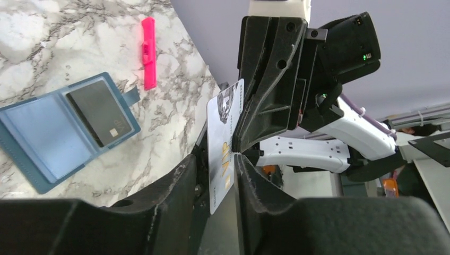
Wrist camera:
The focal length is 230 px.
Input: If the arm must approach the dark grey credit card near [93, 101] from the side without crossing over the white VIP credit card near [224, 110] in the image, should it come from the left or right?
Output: Left.
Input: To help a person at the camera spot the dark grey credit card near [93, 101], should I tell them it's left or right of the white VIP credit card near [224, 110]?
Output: Left.
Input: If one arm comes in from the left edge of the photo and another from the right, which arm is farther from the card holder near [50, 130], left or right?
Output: Right.
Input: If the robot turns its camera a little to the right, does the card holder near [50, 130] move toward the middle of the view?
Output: No.
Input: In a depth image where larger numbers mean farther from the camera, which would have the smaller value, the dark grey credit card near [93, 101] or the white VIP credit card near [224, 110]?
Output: The white VIP credit card.
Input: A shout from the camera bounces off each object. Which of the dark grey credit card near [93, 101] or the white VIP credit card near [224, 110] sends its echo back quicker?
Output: The white VIP credit card.
